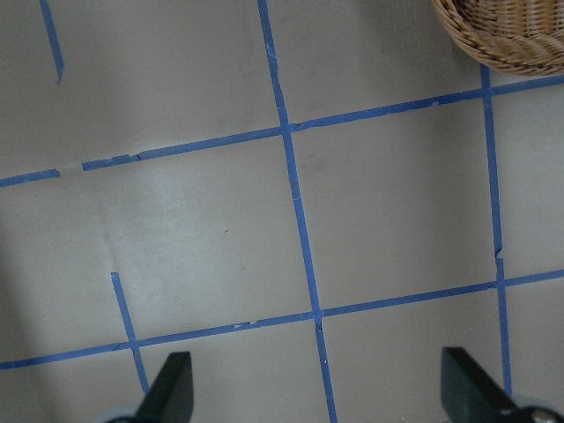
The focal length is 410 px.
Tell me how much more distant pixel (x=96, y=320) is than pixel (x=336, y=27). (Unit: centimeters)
7.6 centimetres

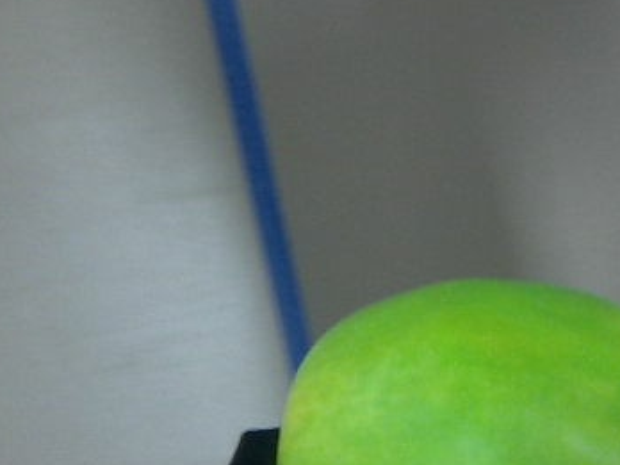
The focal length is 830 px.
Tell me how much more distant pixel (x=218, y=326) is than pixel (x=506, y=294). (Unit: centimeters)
15.3 centimetres

